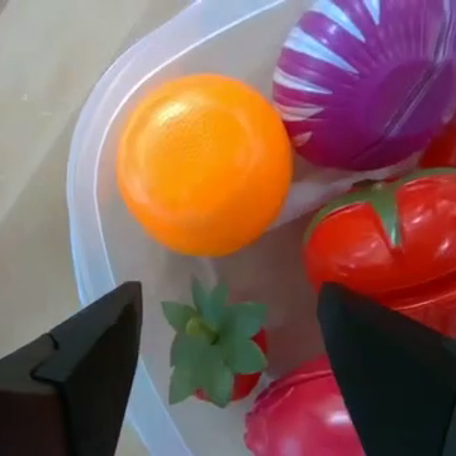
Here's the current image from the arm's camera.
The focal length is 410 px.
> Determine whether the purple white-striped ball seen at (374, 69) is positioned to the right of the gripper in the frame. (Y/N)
Y
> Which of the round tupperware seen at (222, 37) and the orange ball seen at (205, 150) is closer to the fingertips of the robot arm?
the orange ball
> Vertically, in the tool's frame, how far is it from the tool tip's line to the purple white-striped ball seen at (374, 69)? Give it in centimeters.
up: 5.9 centimetres
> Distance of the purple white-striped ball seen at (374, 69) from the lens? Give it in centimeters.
approximately 9.6 centimetres
